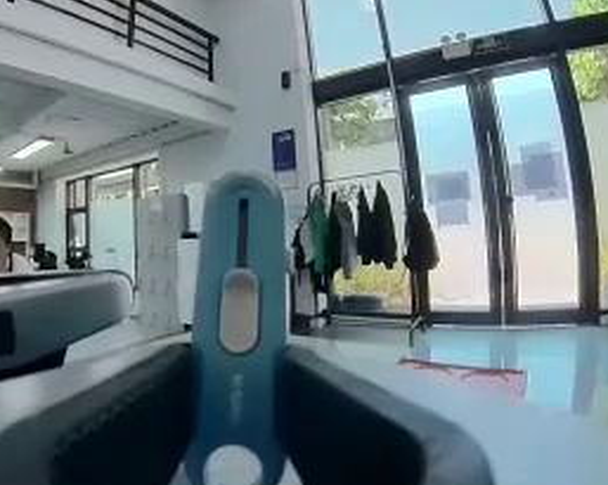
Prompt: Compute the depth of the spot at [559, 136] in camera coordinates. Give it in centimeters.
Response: 285 centimeters from the camera.

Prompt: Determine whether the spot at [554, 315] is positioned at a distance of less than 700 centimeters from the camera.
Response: Yes.

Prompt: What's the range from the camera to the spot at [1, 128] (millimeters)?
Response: It's 3383 millimeters away.

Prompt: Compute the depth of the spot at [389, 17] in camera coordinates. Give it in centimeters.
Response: Roughly 339 centimeters from the viewpoint.

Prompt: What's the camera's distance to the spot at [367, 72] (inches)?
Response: Its depth is about 138 inches.

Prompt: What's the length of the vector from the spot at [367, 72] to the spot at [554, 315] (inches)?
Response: It's about 117 inches.

